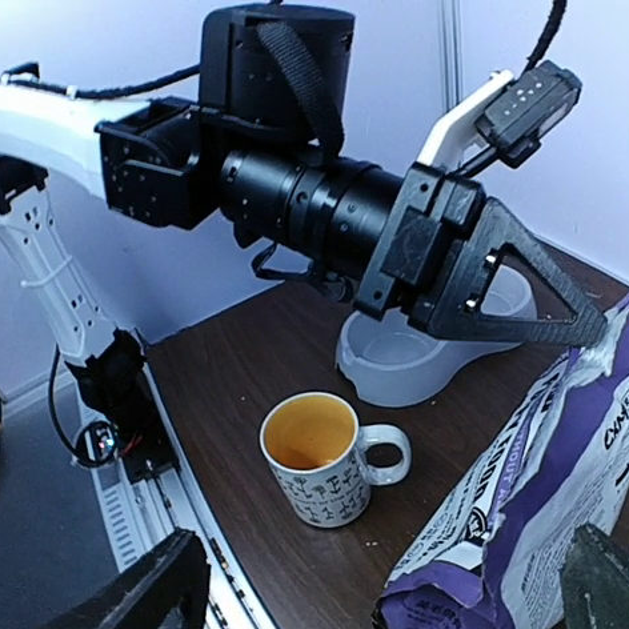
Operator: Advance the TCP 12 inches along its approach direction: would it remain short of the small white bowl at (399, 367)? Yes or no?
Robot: Yes
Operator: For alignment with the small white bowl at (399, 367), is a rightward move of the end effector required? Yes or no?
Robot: Yes
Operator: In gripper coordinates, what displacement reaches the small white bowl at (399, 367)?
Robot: 0.9 inches right / 6.9 inches down / 15.5 inches forward
